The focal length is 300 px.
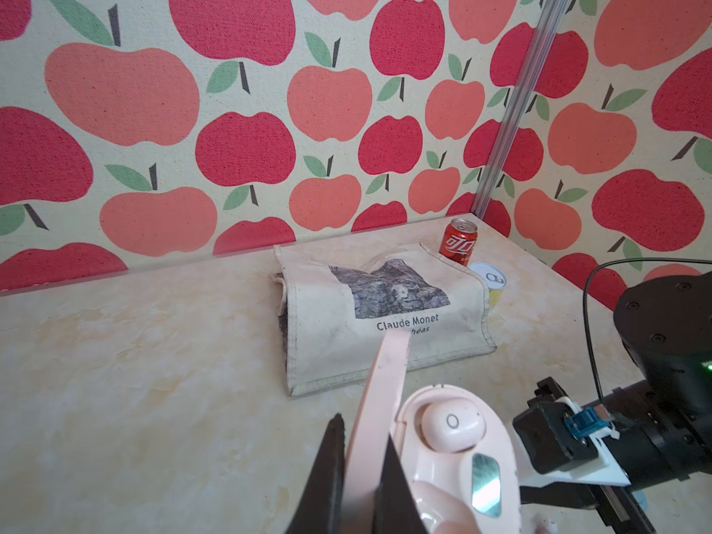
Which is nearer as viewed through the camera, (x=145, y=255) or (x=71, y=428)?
(x=71, y=428)

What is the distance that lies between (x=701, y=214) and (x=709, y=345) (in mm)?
620

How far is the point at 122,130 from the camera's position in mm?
473

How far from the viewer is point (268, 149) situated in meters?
0.595

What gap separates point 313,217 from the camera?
0.726 metres

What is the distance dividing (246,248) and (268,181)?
15.4cm

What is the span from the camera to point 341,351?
0.421 metres

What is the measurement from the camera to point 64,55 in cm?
40.4

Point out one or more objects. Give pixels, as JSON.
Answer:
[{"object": "open pink case", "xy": [438, 467]}]

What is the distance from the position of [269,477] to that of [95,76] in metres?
0.563

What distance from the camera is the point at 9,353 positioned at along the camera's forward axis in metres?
0.407

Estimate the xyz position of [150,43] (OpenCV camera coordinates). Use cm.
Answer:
(-30.5, -31.1, 43.7)

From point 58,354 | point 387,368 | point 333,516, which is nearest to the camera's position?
point 333,516

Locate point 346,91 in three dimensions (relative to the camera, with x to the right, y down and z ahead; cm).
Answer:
(-2.0, -34.0, 61.0)

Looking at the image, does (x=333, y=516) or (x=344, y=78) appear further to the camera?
(x=344, y=78)

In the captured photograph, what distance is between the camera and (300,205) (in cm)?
69.2

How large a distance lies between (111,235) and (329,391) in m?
0.475

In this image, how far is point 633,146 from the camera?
2.059 ft
